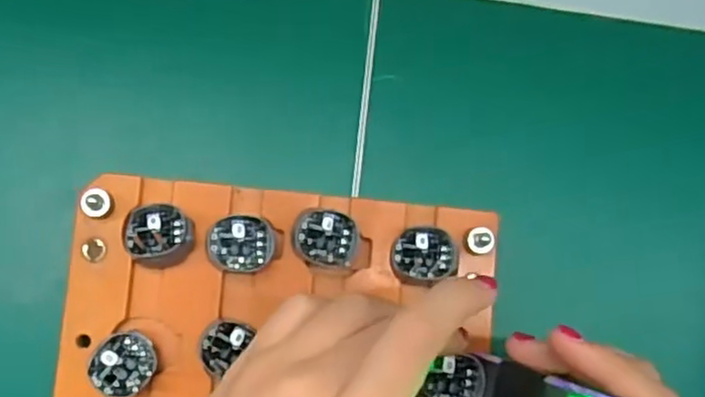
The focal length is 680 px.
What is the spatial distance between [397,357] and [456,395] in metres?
0.083

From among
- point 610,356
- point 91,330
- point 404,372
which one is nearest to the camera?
point 404,372

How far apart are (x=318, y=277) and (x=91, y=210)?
103mm

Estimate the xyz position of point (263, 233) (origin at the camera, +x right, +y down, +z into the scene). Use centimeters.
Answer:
(-4.0, 1.6, 30.0)

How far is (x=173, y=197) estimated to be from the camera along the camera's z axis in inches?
11.94

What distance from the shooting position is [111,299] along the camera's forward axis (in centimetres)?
29.4

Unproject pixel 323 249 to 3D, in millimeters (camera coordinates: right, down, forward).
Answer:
(-13, 23, 299)

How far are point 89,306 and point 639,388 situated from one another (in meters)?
0.221

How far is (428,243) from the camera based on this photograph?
30.6cm

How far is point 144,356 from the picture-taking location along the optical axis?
0.287 meters

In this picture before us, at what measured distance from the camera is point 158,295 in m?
0.297

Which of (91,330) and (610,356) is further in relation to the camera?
(91,330)

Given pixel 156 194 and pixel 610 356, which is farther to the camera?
pixel 156 194

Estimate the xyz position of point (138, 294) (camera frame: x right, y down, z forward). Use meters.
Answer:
(-0.095, 0.043, 0.296)

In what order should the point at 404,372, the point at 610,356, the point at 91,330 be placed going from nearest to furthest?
the point at 404,372 < the point at 610,356 < the point at 91,330

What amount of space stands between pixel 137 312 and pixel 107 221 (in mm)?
42

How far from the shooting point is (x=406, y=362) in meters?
0.203

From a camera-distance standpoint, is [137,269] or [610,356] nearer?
[610,356]

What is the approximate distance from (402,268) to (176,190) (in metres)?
0.107

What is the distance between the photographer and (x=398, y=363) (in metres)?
0.203

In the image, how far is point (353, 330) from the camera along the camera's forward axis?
0.756ft

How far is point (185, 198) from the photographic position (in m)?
0.304

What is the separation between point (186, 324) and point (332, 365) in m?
0.105
